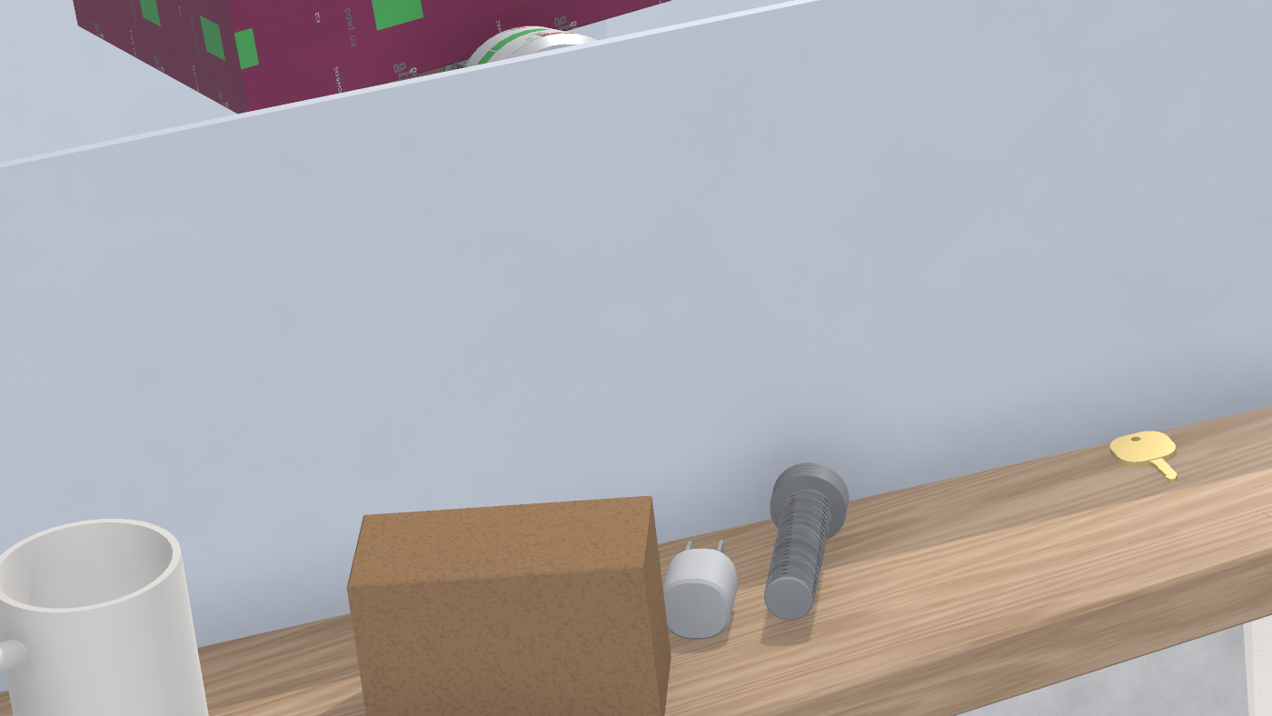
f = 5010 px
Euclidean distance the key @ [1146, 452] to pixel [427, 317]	1 ft
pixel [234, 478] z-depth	6 ft
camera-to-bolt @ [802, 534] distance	6 ft
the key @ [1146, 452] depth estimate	7 ft
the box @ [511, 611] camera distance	6 ft
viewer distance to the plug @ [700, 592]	6 ft
